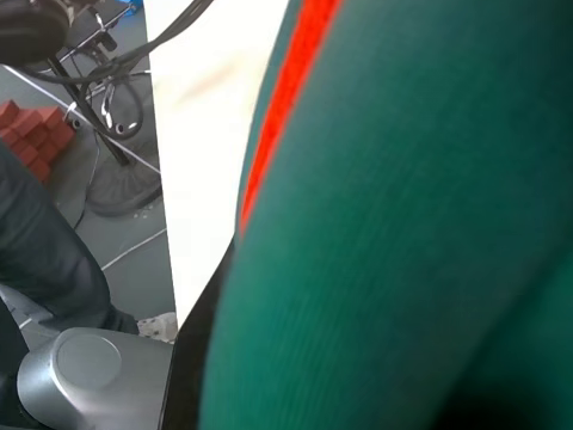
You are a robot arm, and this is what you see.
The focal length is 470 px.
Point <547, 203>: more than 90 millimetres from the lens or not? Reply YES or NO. NO
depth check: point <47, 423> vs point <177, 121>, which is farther point <177, 121>
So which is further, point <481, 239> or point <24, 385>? point <24, 385>
